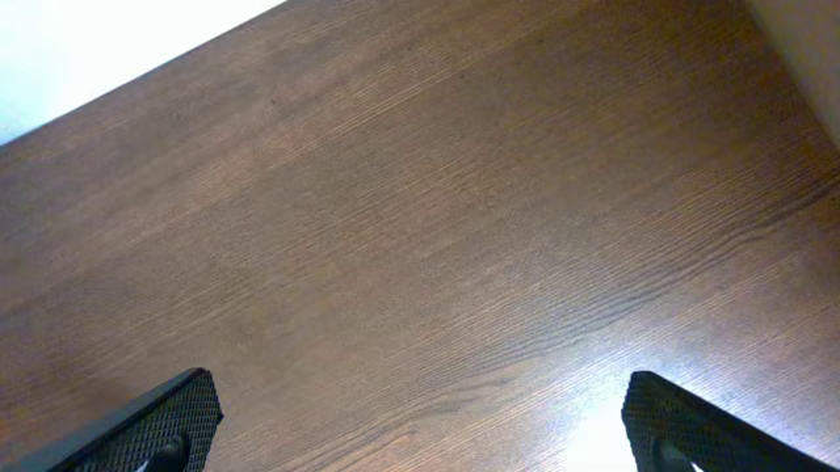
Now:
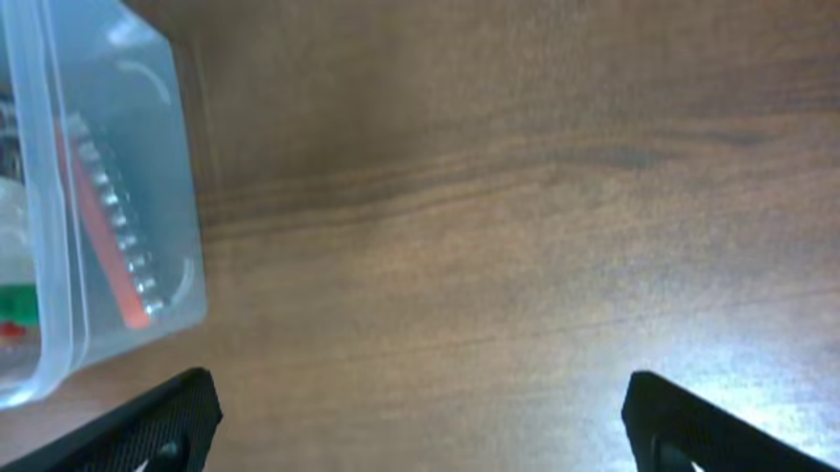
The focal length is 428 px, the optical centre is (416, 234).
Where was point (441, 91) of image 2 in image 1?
[337, 396]
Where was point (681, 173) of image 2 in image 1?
[477, 407]
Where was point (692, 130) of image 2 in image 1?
[476, 383]
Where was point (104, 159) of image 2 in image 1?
out of view
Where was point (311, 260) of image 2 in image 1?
out of view
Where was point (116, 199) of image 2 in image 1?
out of view
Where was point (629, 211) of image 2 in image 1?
[457, 436]
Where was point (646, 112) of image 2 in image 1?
[450, 379]
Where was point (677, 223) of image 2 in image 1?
[483, 435]
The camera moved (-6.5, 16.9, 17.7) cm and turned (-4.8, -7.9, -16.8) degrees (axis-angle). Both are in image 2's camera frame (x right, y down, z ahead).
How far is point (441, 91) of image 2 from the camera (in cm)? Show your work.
Same point in image 1: (337, 396)
Lens distortion: small
With the camera's turn undone = (337, 396) rotated by (4.8, 7.9, 16.8) degrees = (361, 334)
Parallax in y = 334 − 91 = 243 px
Pixels from centre = 334 − 234 = 100 px
Depth = (focal length × move down − pixels from centre × move ahead) ÷ parallax = (428 × 16.9 − 100 × 17.7) ÷ 243 = (7233.2 − 1770) ÷ 243 = 5463.2 ÷ 243 = 22.5 cm
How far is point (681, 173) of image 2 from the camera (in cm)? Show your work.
Same point in image 1: (477, 407)
Lens distortion: small
With the camera's turn undone = (477, 407) rotated by (4.8, 7.9, 16.8) degrees = (487, 389)
Parallax in y = 389 − 173 = 216 px
Pixels from centre = 389 − 234 = 155 px
Depth = (focal length × move down − pixels from centre × move ahead) ÷ parallax = (428 × 16.9 − 155 × 17.7) ÷ 216 = (7233.2 − 2743.5) ÷ 216 = 4489.7 ÷ 216 = 20.8 cm
